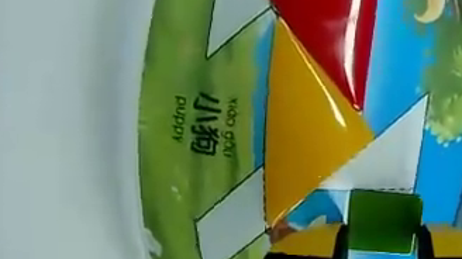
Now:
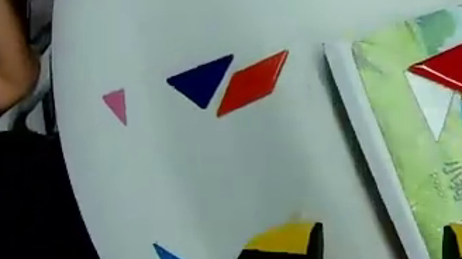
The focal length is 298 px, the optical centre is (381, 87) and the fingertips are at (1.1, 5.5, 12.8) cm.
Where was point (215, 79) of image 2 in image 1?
out of view
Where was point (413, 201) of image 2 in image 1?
[143, 117]
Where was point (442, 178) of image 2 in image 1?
[189, 110]
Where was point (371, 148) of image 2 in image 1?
[132, 17]
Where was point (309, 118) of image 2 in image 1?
out of view
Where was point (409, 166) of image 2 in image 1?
[159, 68]
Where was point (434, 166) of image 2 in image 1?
[186, 88]
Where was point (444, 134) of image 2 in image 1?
[221, 54]
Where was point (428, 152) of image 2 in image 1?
[189, 65]
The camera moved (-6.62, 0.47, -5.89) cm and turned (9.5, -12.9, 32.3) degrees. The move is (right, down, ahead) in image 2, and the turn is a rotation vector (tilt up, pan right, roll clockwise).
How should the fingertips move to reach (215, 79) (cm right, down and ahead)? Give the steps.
In image 1: out of view, so can't triangulate
Estimated depth ≈ 18.1 cm
Right of the camera ≈ -11.3 cm
Down from the camera ≈ -0.5 cm
Offset = (right, down, depth) − fingertips = (-11.3, -0.5, 18.1) − (1.1, 5.5, 12.8) = (-12.4, -6.0, 5.3) cm
Is that point where the fingertips would close? no
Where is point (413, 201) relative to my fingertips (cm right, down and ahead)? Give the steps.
In image 1: (143, 117)
Lens distortion: too large to triangulate
Estimated depth ≈ 15.8 cm
Right of the camera ≈ 1.8 cm
Down from the camera ≈ 6.4 cm
Offset = (right, down, depth) − fingertips = (1.8, 6.4, 15.8) − (1.1, 5.5, 12.8) = (0.7, 0.9, 3.0) cm
Is that point where the fingertips would close? no
